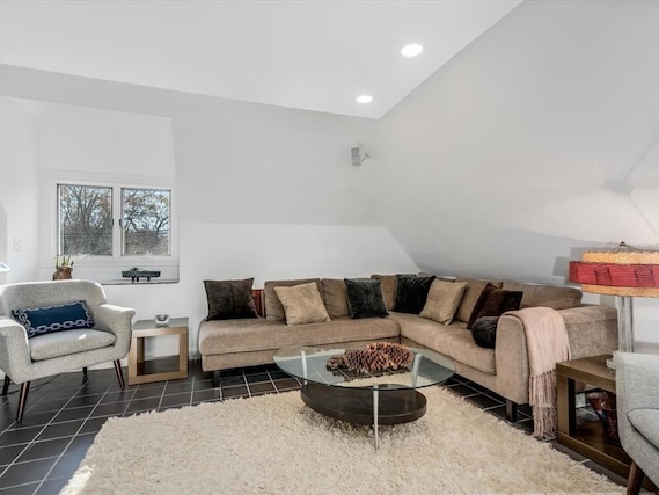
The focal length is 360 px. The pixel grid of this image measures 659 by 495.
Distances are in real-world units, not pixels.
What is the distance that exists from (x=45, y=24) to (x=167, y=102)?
1251 millimetres

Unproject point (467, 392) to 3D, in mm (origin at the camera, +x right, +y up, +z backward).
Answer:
(1158, -1214, -3007)

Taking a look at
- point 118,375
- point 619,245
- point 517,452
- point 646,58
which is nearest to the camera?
point 646,58

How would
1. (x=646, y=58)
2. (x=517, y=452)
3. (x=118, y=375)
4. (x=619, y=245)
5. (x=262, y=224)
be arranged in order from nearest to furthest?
(x=646, y=58), (x=517, y=452), (x=619, y=245), (x=118, y=375), (x=262, y=224)

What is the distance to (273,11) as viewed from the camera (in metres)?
1.58

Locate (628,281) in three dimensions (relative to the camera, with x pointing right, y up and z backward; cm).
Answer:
(166, -19, -197)

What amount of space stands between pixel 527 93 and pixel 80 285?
394 cm

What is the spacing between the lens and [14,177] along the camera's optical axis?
3454 millimetres

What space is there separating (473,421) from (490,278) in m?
2.08

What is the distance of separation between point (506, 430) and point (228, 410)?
191 centimetres

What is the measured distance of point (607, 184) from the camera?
2251 millimetres

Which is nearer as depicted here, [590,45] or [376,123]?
[590,45]

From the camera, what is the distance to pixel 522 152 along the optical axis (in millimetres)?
2467

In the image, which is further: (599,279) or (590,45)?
(599,279)

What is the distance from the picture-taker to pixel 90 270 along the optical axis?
161 inches

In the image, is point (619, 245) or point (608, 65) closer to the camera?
point (608, 65)

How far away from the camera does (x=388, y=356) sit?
2.43m

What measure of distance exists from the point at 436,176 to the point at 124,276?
11.3 ft

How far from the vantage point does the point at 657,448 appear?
1424mm

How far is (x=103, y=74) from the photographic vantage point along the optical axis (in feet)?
7.06

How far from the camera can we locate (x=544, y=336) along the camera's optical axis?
236 centimetres

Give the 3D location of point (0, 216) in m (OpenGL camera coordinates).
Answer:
(-2.93, 0.28, -3.31)

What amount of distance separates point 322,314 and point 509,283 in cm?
192
